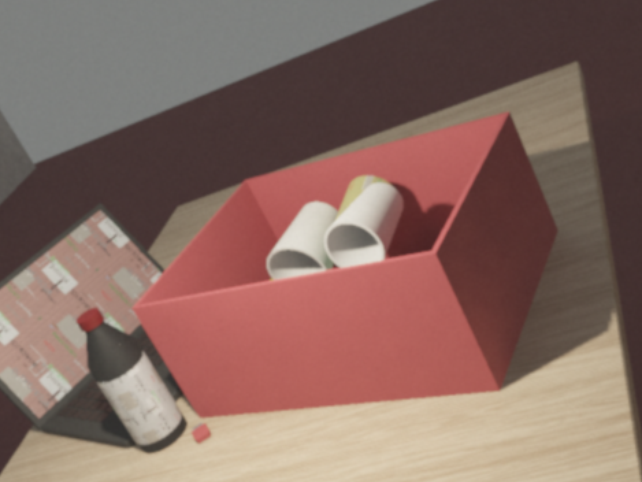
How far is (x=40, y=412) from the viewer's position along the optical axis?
1.357 meters

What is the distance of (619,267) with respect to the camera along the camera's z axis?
7.835 ft

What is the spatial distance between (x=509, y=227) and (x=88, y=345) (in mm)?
503

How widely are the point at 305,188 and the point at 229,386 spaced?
0.310 metres

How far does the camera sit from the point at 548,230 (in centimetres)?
117.6

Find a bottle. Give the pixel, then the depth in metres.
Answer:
(132, 384), 1.139 metres

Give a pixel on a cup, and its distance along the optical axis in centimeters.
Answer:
(303, 240), 117.7 centimeters

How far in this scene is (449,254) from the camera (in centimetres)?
94.2

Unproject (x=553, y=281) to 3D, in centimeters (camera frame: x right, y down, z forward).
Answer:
(26.5, 4.6, 111.1)

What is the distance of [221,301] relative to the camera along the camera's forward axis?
106.9 cm

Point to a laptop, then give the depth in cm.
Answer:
(47,336), 140.5 cm

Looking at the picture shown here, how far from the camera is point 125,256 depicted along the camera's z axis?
4.965 ft

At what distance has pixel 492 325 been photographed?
0.995 meters

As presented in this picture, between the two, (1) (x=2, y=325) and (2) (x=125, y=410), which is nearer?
(2) (x=125, y=410)

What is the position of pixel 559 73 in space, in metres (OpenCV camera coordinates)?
(0.410, -0.288, 1.663)

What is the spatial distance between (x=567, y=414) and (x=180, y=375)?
1.561ft

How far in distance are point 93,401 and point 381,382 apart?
1.593 feet

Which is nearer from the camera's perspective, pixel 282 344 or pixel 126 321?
pixel 282 344

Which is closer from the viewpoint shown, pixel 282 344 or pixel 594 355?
pixel 594 355

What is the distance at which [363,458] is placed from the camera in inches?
38.91
